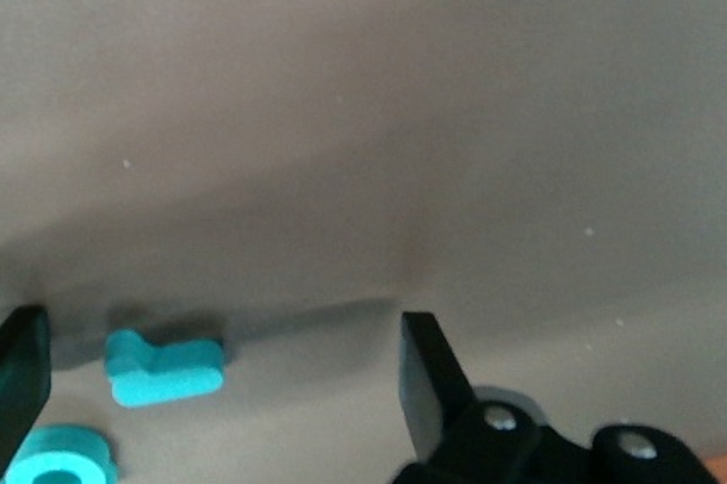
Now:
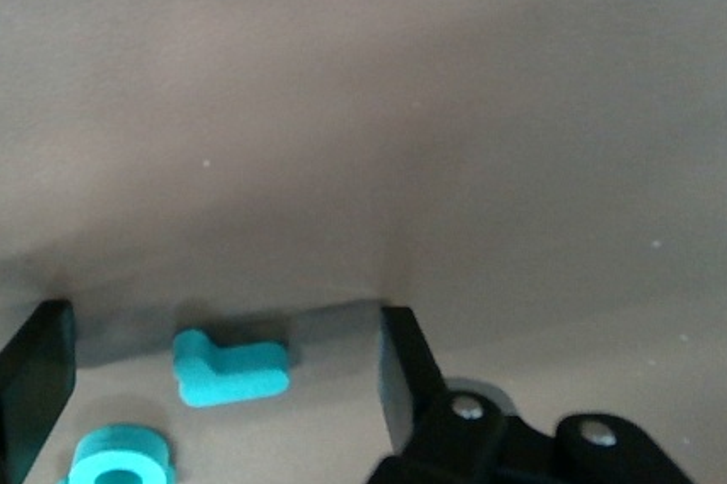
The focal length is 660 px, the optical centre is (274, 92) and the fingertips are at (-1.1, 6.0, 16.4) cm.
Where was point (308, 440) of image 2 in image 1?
[250, 434]
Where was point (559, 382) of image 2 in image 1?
[519, 358]
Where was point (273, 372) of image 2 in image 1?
[207, 370]
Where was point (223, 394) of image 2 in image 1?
[157, 393]
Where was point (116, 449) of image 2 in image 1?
[52, 450]
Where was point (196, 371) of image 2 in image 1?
[128, 370]
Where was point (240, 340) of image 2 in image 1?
[176, 338]
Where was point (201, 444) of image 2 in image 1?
[142, 441]
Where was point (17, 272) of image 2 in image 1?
out of view
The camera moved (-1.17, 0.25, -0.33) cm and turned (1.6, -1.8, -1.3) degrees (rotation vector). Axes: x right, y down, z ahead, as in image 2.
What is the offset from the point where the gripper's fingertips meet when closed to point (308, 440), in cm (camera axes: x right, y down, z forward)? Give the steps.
In image 1: (250, 434)
Lens distortion: small
Corrected for the turn = (250, 434) rotated by (-1.6, 1.8, 1.3) degrees = (262, 457)
Shift in x = 262 − 308 = -46 px
Pixels from centre = 262 − 274 = -12 px
Depth = (focal length × move right − pixels from centre × move ahead) / shift = (660 × (-1.17) − (-12) × (-0.33)) / (-46) = (-772.2 − 3.96) / (-46) = -776.16 / (-46) = 16.9 cm
Right of the camera = (x − centre x) × depth / focal length = (308 − 274) × 16.9 / 660 = 0.9 cm
Down from the camera = (y − centre y) × depth / focal length = (440 − 92) × 16.9 / 660 = 8.9 cm
From the fingertips = (right, down, depth) − fingertips = (0.9, 8.9, 16.9) − (-1.1, 6.0, 16.4) = (2.0, 2.9, 0.5) cm
Would the fingertips close on that exact spot? no
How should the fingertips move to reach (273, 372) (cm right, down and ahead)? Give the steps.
In image 1: (207, 370)
Lens distortion: small
Corrected for the turn = (207, 370) rotated by (-1.6, 1.8, 1.3) degrees = (221, 390)
Shift in x = 221 − 273 = -52 px
Pixels from centre = 221 − 274 = -53 px
Depth = (focal length × move right − pixels from centre × move ahead) / shift = (660 × (-1.17) − (-53) × (-0.33)) / (-52) = (-772.2 − 17.49) / (-52) = -789.69 / (-52) = 15.2 cm
Right of the camera = (x − centre x) × depth / focal length = (273 − 274) × 15.2 / 660 = 0.0 cm
Down from the camera = (y − centre y) × depth / focal length = (372 − 92) × 15.2 / 660 = 6.4 cm
From the fingertips = (right, down, depth) − fingertips = (0.0, 6.4, 15.2) − (-1.1, 6.0, 16.4) = (1.1, 0.4, -1.2) cm
Would the fingertips close on that exact spot? yes
